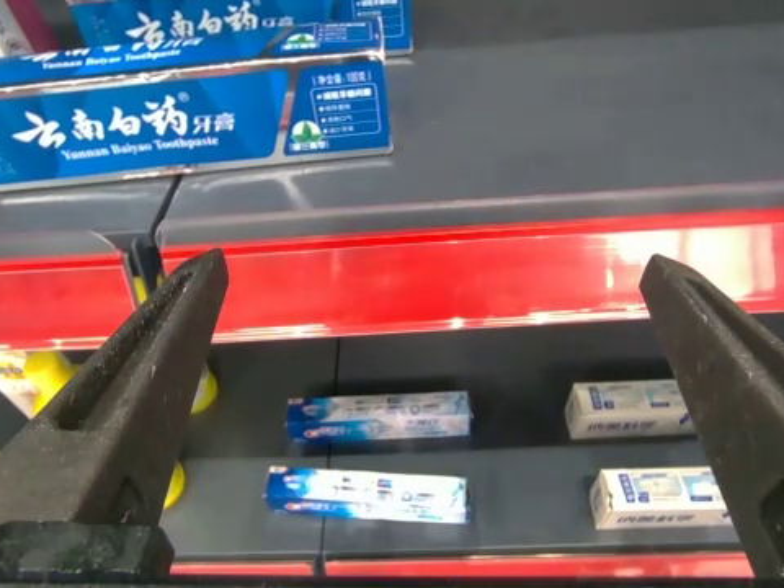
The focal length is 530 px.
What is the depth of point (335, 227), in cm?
20.7
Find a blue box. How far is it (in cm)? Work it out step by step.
Pixel: (263, 97)
Opposite edges: (151, 45), (164, 173)
Apparent size = sqrt((164 - 151)**2 + (173 - 45)**2) = 129 px
Real size ~ 5.2 cm
Depth = focal length * real size / apparent size = 530 * 5.2 / 129 = 21.4 cm
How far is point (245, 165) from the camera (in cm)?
23.6
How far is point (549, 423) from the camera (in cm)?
61.4
